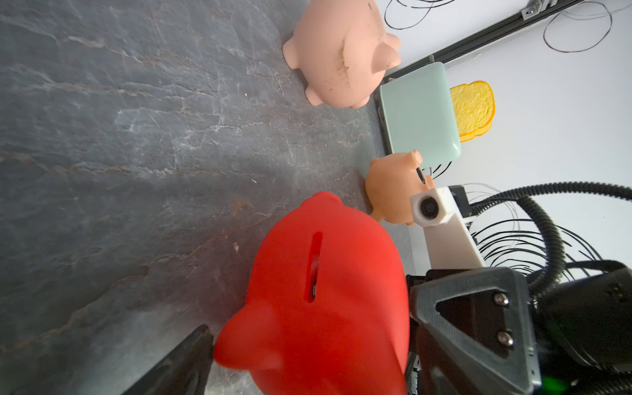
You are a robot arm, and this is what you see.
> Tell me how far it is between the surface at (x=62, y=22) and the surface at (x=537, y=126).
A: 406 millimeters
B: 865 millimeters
B
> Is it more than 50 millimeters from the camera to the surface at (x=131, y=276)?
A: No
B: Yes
B
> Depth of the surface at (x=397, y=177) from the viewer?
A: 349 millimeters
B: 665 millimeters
A
